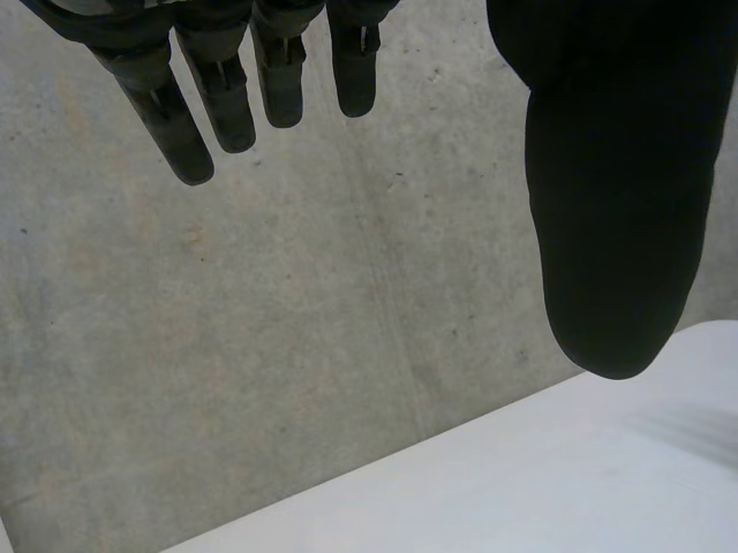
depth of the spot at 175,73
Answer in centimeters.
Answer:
Roughly 61.8 centimeters from the viewpoint.
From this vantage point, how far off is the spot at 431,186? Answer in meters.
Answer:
0.738 meters or so.
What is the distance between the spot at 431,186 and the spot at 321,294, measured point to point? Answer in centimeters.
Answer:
Roughly 25.2 centimeters.
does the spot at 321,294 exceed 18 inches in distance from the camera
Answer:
Yes
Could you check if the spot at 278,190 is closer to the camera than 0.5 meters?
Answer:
No
